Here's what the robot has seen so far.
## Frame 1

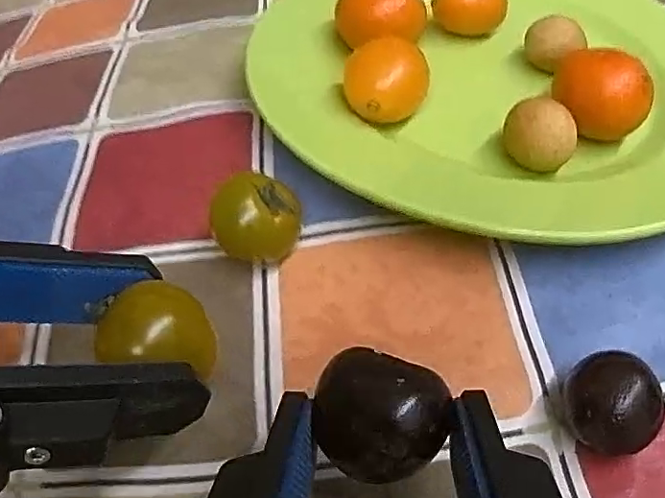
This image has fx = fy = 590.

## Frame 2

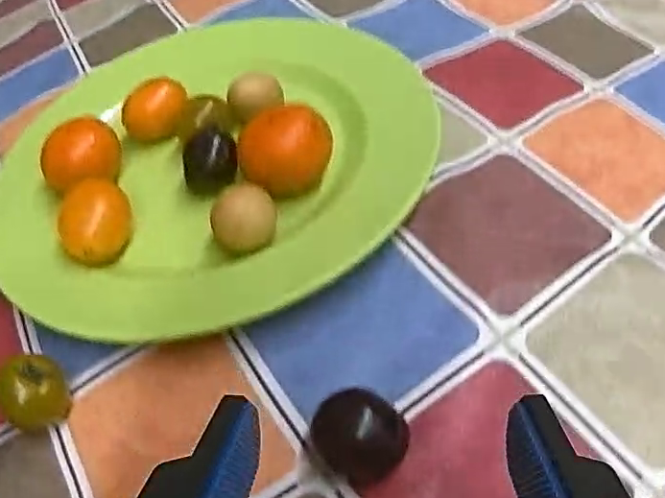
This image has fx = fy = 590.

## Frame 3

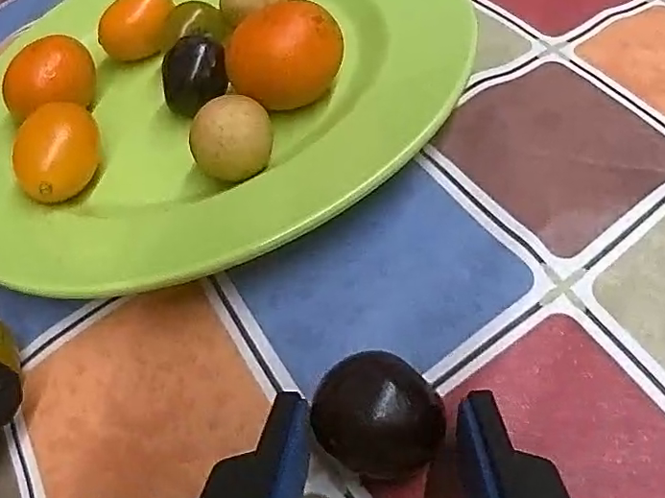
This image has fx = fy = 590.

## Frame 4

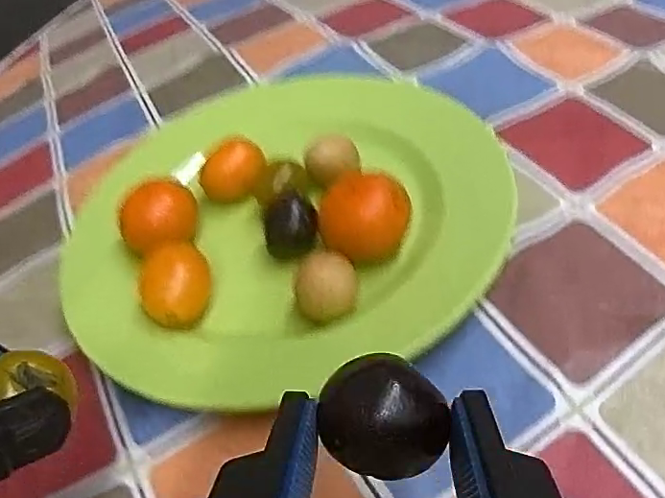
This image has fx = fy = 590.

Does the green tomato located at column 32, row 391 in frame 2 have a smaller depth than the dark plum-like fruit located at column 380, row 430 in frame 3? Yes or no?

no

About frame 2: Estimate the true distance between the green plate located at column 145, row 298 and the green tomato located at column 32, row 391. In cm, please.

5.4

